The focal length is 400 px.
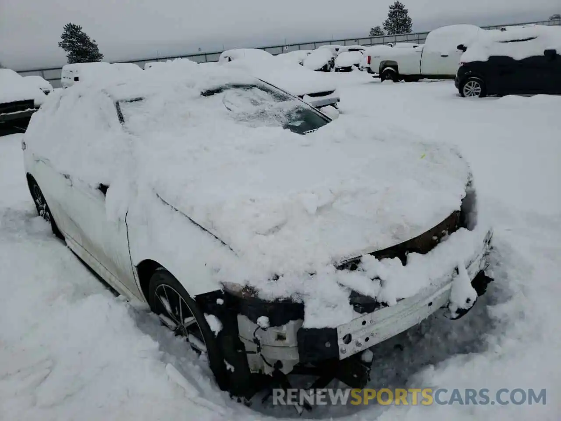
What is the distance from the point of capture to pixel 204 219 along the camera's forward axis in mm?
2037

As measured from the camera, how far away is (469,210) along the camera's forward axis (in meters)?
2.46

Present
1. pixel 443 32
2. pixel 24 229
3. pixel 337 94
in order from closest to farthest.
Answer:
1. pixel 24 229
2. pixel 337 94
3. pixel 443 32

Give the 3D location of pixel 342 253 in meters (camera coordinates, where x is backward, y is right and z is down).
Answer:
(-1.86, 0.29, 0.20)

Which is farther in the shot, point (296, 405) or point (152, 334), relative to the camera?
point (152, 334)

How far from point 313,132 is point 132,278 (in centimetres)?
178

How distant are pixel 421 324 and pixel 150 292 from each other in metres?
1.72

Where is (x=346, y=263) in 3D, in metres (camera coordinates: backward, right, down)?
(-1.86, 0.30, 0.25)

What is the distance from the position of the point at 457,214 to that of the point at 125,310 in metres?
2.20

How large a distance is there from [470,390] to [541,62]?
9235 mm

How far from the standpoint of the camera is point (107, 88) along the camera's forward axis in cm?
331

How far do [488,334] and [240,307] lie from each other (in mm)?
1570

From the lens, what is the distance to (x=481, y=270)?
239cm

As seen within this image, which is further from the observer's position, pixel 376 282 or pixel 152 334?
pixel 152 334

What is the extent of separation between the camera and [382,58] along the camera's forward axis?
568 inches

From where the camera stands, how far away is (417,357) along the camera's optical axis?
7.80 feet

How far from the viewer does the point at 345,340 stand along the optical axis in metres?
1.82

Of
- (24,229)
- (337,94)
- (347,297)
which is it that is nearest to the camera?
(347,297)

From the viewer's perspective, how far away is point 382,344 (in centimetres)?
248

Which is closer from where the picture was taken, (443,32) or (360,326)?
(360,326)

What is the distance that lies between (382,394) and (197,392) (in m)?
0.97

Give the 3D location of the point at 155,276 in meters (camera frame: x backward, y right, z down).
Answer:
(-2.30, -0.71, 0.38)

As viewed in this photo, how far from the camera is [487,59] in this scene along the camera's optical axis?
370 inches
